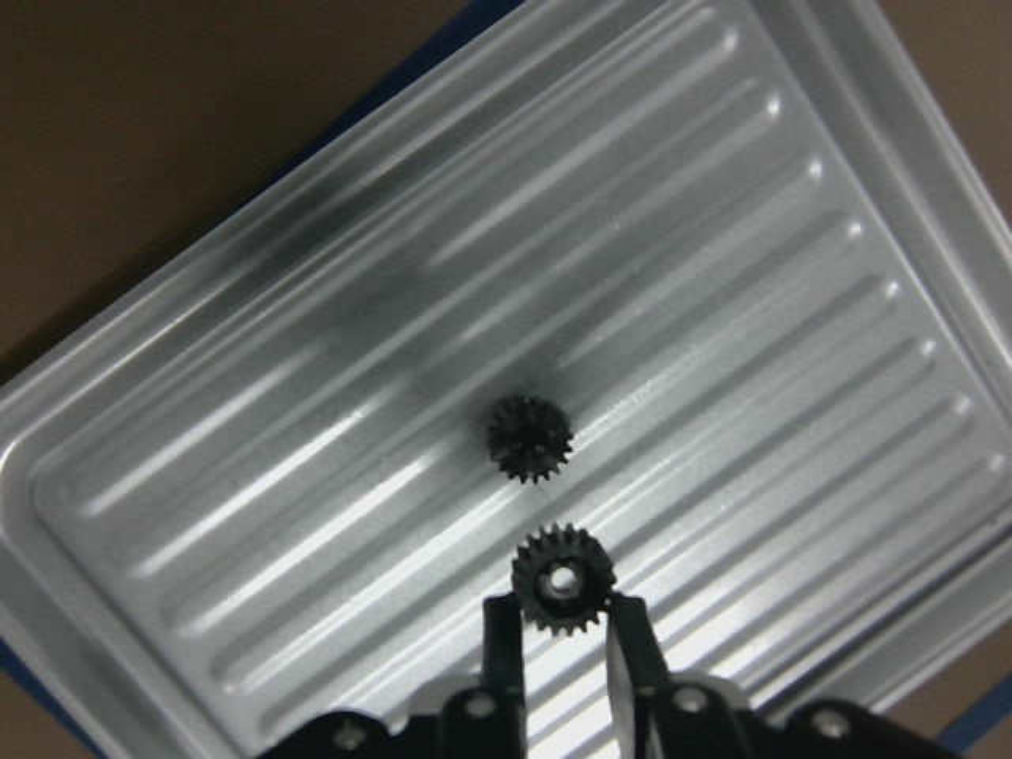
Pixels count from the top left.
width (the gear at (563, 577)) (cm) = 2.2
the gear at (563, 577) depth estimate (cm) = 16.2
